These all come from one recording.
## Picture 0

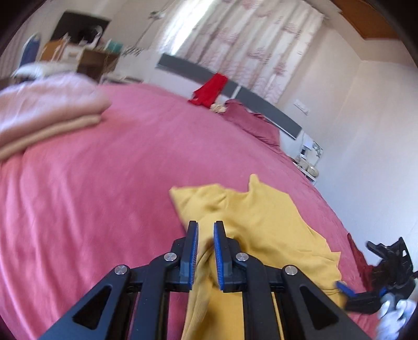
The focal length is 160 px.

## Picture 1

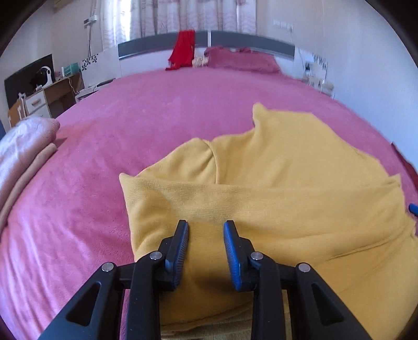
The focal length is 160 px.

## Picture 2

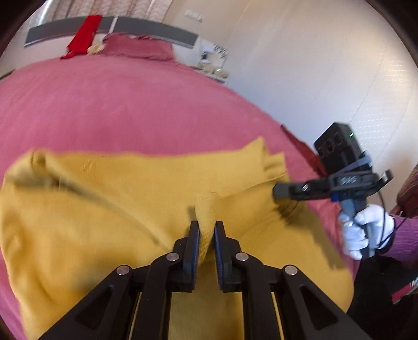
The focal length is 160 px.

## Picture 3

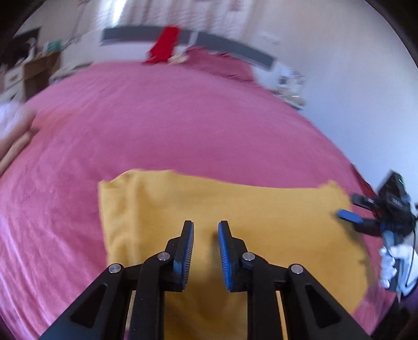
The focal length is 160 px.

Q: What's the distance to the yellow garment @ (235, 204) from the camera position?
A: 7.1 inches
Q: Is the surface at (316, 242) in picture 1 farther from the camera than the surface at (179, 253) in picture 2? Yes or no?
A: yes
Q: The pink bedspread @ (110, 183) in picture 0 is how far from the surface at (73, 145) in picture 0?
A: 4.2 inches
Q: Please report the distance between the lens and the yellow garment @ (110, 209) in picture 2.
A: 4.4 inches
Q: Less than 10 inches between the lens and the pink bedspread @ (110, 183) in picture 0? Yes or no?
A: yes
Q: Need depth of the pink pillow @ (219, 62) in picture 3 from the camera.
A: 50.1 inches
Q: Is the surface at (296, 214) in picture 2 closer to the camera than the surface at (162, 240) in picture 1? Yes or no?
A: no
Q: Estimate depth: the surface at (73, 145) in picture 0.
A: 7.1 inches
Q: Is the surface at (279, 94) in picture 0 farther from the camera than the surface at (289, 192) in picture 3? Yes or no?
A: yes
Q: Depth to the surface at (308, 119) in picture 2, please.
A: 42.9 inches
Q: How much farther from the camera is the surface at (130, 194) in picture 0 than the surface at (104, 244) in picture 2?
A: 3.3 inches
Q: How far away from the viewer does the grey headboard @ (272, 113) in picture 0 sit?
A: 66.0 inches
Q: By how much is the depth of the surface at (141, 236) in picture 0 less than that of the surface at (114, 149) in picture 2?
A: 1.4 inches
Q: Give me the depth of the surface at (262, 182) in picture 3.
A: 9.8 inches
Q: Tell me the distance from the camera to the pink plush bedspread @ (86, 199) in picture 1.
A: 5.5 inches
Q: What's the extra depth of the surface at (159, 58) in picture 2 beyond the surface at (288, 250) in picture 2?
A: 34.4 inches
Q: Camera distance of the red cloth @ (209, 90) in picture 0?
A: 57.4 inches
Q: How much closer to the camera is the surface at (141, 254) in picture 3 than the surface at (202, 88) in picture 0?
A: 53.2 inches
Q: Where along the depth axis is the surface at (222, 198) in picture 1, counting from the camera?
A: 5.2 inches
